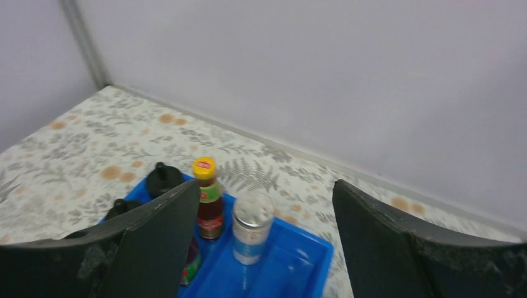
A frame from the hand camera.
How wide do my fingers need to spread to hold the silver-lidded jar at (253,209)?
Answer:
~5.4 centimetres.
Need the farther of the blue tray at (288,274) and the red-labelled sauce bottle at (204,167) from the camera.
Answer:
The blue tray.
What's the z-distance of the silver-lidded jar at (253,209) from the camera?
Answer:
~37.7 centimetres.
